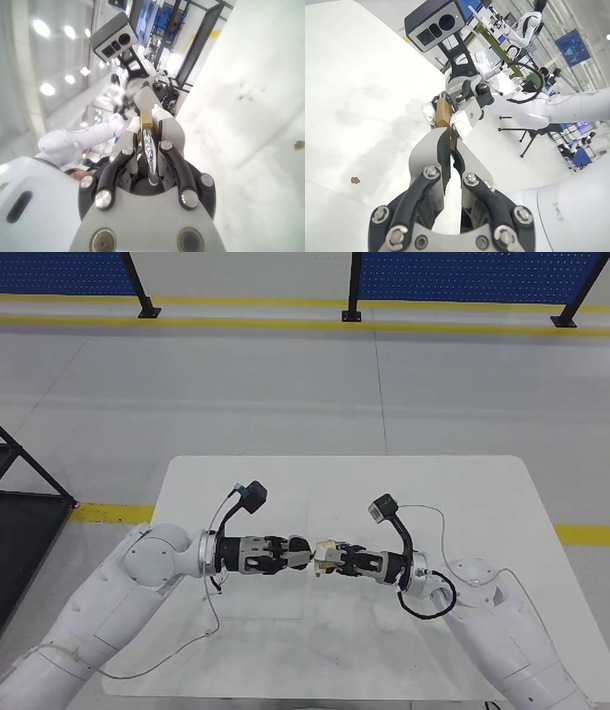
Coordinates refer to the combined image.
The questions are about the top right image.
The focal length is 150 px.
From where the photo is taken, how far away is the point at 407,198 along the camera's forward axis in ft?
0.223

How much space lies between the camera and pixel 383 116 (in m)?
0.338

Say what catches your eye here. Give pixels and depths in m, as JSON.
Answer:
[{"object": "small brown crumb", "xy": [354, 179], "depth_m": 0.227}, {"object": "key", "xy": [454, 139], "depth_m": 0.130}, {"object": "padlock", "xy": [442, 112], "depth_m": 0.131}]

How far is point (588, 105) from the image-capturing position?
40.8cm

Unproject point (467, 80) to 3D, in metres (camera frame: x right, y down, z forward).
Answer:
(0.012, -0.054, 0.178)

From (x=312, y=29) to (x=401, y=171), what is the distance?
40.2cm

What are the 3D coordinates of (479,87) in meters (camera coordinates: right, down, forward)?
(0.026, -0.045, 0.175)

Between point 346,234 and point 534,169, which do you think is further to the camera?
point 534,169

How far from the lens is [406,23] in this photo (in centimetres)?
17.0

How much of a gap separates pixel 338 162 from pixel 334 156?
0.44 inches

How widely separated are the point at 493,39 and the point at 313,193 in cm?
179.4

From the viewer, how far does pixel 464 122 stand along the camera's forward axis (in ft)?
0.441

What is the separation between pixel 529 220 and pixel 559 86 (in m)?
5.967

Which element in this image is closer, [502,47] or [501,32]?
[502,47]

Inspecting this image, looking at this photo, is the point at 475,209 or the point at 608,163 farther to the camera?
the point at 608,163

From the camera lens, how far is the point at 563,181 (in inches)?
13.32

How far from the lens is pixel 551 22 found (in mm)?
4525

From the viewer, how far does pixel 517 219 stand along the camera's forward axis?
0.065 metres
